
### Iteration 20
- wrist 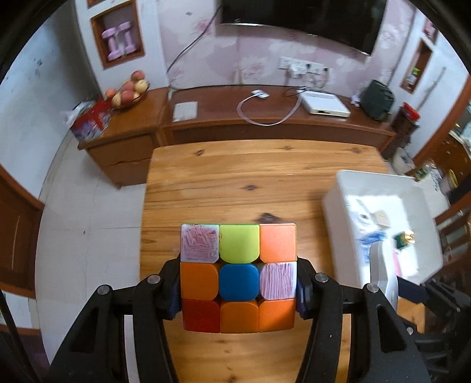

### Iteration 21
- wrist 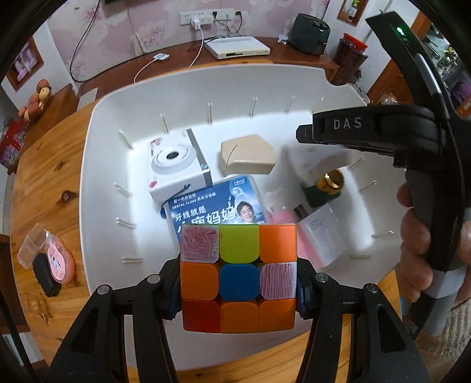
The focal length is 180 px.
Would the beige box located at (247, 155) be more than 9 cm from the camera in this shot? Yes.
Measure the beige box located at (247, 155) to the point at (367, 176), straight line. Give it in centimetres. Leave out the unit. 16.7
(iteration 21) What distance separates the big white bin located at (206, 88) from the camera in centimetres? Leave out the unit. 17.4
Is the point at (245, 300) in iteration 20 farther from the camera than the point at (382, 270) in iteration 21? No.
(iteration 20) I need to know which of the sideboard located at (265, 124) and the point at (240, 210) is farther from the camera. sideboard located at (265, 124)
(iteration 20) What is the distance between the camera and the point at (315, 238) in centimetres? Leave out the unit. 30.5
